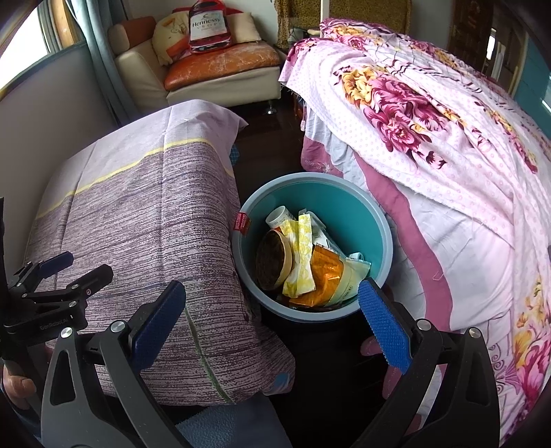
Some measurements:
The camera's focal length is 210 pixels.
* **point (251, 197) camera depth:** 33cm
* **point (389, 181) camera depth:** 32cm
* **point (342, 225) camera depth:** 40cm
